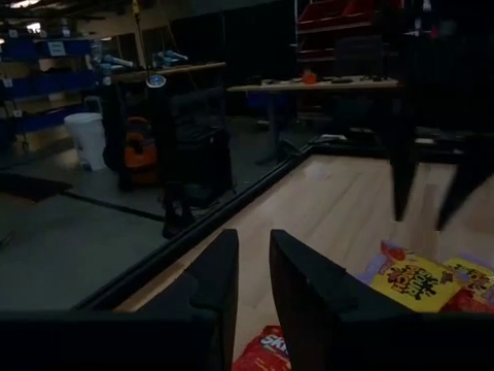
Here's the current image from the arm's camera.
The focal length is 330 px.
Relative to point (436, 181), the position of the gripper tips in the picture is lower.
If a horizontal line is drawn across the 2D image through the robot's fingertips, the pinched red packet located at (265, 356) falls below it.
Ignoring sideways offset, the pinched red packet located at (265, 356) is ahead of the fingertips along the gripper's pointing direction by 10.9 cm.
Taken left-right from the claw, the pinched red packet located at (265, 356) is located 2.0 cm right.
